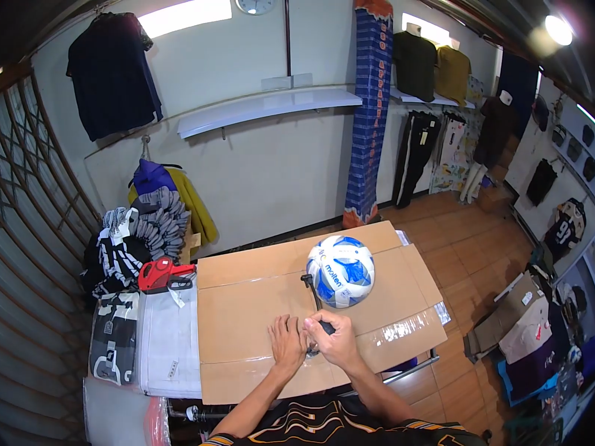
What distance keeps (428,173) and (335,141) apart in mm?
1375

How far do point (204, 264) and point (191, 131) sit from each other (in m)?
1.01

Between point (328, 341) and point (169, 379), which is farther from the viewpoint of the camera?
point (169, 379)

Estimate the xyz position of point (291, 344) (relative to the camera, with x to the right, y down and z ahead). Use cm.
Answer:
(-1.1, 31.5, 53.5)

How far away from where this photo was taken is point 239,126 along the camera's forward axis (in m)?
1.50

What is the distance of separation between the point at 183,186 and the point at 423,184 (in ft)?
8.03

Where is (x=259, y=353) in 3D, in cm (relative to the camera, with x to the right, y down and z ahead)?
(-10.1, 35.9, 55.0)

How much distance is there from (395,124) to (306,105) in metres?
0.89

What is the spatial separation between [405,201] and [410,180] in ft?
0.93

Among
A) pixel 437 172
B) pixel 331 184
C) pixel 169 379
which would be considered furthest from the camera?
pixel 437 172

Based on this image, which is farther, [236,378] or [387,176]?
[387,176]

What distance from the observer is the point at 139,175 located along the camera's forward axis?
3.460ft

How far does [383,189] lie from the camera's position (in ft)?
6.91

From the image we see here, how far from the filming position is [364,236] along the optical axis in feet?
2.61

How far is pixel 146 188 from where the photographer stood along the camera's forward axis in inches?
42.78

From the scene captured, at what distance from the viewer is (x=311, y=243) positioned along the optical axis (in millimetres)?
816

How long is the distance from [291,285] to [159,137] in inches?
52.36

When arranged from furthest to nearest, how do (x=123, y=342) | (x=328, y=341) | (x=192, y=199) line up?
(x=192, y=199) → (x=123, y=342) → (x=328, y=341)

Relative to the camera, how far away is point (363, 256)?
0.61m

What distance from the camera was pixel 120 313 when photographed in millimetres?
598

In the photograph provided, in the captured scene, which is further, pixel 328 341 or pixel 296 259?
pixel 296 259

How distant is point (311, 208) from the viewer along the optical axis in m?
1.97

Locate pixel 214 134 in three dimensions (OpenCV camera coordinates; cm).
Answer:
(-57.4, -62.8, 143.8)
